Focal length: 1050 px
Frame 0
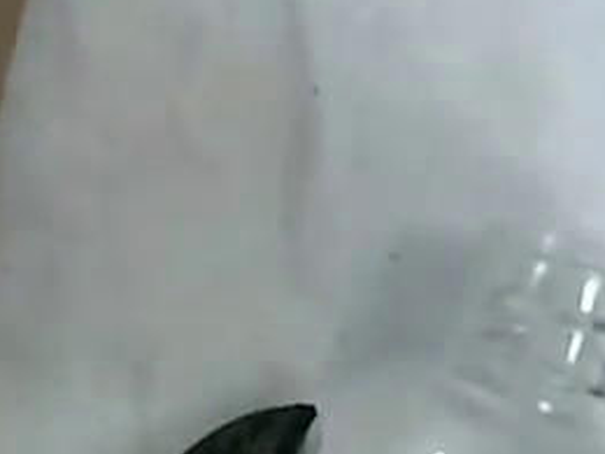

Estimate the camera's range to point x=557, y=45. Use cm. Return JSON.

{"value_cm": 13.2}

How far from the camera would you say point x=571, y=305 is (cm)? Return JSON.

{"value_cm": 13.5}

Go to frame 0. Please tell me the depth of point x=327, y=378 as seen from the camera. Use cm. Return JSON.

{"value_cm": 14.3}

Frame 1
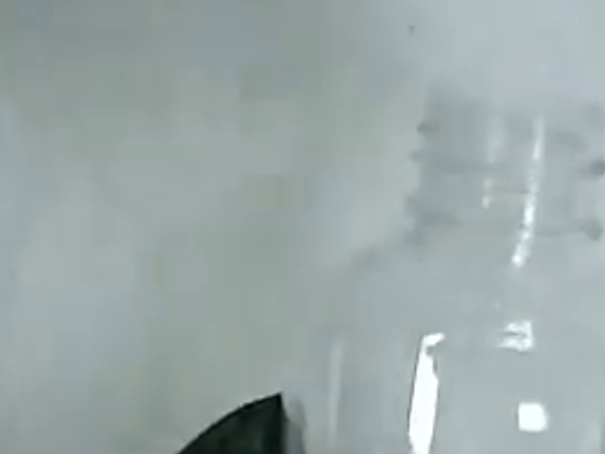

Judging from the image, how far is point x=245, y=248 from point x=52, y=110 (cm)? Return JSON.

{"value_cm": 4.0}

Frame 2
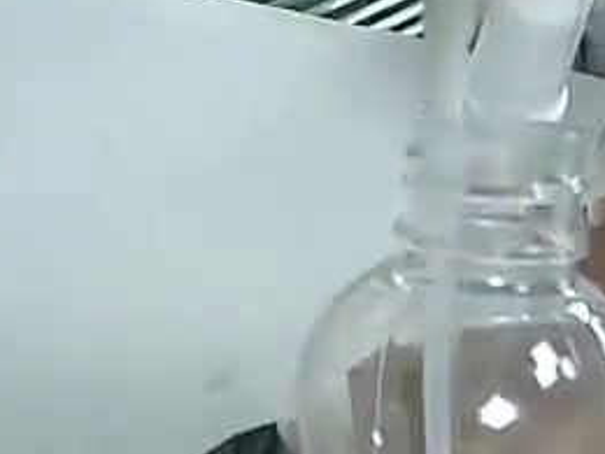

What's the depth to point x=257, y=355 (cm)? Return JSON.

{"value_cm": 35.6}

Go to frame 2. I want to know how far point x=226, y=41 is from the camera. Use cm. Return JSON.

{"value_cm": 62.9}

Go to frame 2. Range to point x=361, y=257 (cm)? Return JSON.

{"value_cm": 40.7}

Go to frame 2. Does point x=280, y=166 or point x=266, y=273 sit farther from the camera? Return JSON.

{"value": "point x=280, y=166"}

